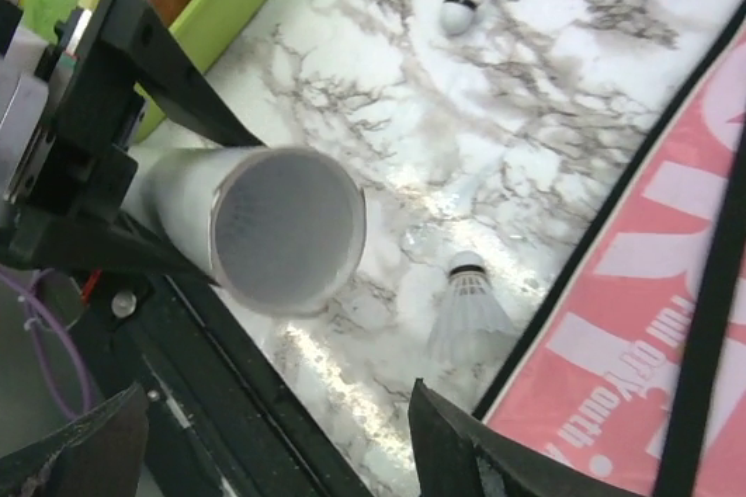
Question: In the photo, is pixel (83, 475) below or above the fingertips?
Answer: Below.

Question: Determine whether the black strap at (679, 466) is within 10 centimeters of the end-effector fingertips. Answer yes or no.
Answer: No.

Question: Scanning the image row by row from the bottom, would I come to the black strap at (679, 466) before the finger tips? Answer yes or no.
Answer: Yes.

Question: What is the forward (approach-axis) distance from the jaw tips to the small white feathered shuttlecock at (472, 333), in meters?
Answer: 0.18 meters.

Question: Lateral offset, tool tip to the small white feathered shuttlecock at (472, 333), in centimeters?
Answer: Right 14 centimeters.

